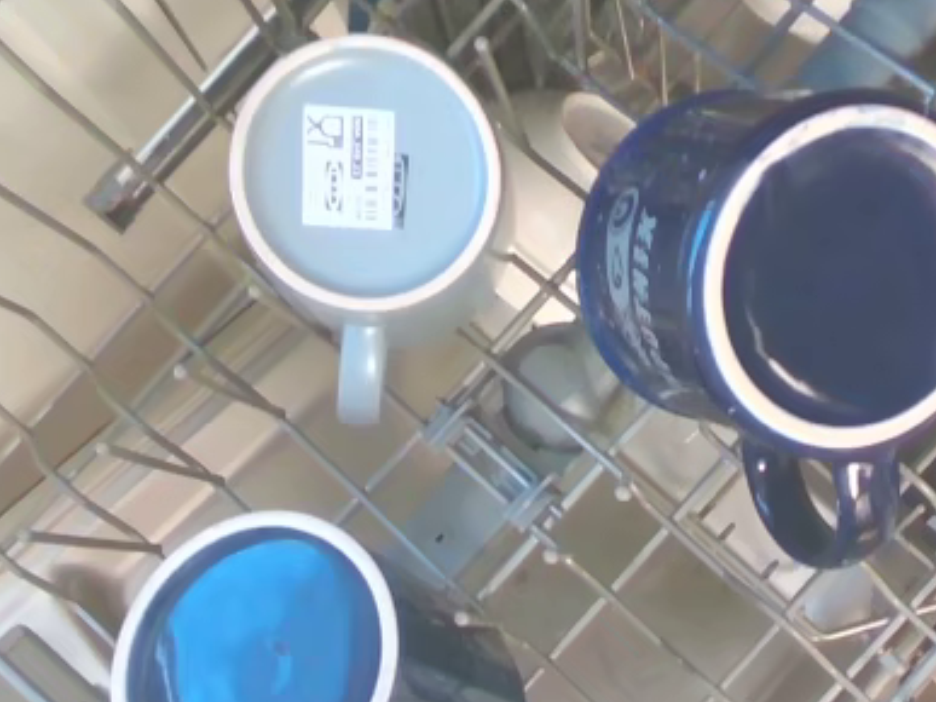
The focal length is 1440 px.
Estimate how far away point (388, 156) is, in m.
0.411
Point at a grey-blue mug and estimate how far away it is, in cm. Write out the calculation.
Location: (364, 177)
Edges: (295, 49), (448, 329)
Apparent size = √((448 − 295)² + (329 − 49)²) = 319 px
Real size ≈ 8.9 cm
Depth = focal length × real size ÷ apparent size = 1440 × 8.9 ÷ 319 = 40.2 cm
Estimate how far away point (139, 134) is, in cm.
66.4
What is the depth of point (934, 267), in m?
0.383
